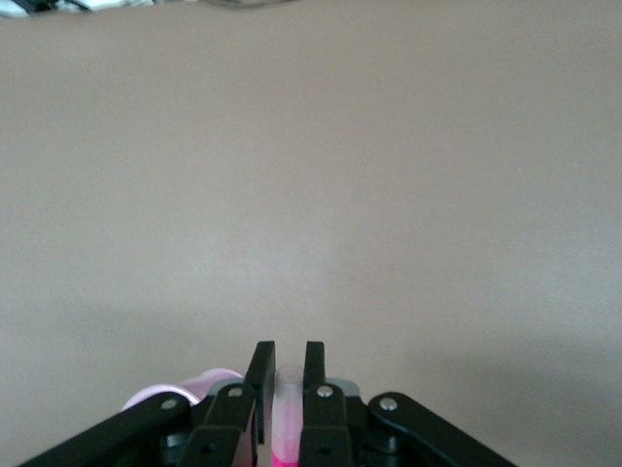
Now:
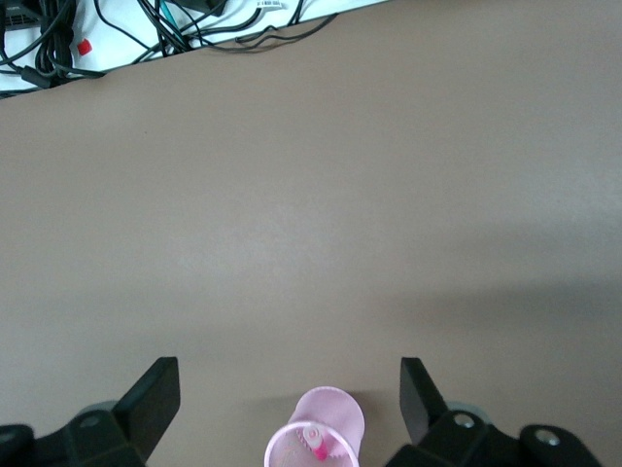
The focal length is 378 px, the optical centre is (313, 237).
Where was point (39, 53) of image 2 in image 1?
out of view
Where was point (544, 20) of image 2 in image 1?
[538, 16]
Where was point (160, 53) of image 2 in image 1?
[151, 2]
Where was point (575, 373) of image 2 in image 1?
[519, 409]
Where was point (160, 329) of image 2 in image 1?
[73, 275]
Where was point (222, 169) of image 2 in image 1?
[179, 118]
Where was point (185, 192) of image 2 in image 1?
[137, 135]
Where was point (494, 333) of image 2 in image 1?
[431, 343]
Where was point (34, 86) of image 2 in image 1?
[22, 9]
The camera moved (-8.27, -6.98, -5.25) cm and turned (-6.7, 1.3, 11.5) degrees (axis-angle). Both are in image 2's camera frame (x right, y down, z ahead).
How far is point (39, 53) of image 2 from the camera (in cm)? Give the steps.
In image 1: out of view, so can't triangulate
Estimated depth ≈ 50.3 cm
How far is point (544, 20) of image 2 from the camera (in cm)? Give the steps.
In image 1: (538, 16)
Lens distortion: small
With the camera's turn undone = (538, 16) rotated by (6.7, -1.3, -11.5) degrees = (489, -89)
Parallax in y = -89 - 20 = -109 px
Pixels from centre = -89 - 237 = -326 px
Depth = (focal length * move down - pixels from centre * move ahead) / parallax = (378 * (-6.98) - (-326) * (-5.25)) / (-109) = (-2638.44 - 1711.5) / (-109) = -4349.94 / (-109) = 39.9 cm
